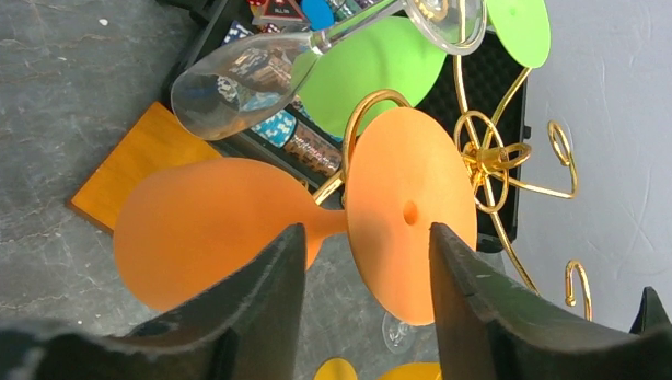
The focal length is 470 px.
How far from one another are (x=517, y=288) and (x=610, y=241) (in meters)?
0.822

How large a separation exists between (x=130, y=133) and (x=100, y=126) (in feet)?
0.092

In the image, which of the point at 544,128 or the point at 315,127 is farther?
the point at 544,128

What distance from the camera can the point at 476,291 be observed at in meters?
0.087

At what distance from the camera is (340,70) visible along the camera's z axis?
0.327m

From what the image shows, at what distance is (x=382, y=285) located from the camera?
0.147m

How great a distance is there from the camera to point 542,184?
2.782 ft

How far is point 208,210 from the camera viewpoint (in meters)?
0.209

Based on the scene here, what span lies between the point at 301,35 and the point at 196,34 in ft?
0.948

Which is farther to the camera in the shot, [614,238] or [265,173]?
[614,238]

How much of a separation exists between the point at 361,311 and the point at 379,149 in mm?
490

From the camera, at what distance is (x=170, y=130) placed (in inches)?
17.91

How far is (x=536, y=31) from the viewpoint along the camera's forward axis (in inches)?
10.93

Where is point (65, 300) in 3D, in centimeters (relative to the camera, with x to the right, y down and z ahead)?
(-21.3, 8.7, 39.5)

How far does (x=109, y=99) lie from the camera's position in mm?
442

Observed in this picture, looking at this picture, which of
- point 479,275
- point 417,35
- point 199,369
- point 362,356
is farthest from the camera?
point 362,356

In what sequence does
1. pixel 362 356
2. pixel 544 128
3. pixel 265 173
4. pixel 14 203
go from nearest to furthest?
pixel 265 173 < pixel 14 203 < pixel 362 356 < pixel 544 128

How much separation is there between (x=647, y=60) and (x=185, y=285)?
0.782 meters

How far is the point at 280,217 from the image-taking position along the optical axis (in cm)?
19.9

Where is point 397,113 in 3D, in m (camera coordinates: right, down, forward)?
(0.022, -0.027, 0.162)

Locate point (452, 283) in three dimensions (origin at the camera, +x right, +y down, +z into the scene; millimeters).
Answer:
(24, 19, 96)

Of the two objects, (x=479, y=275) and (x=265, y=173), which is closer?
(x=479, y=275)
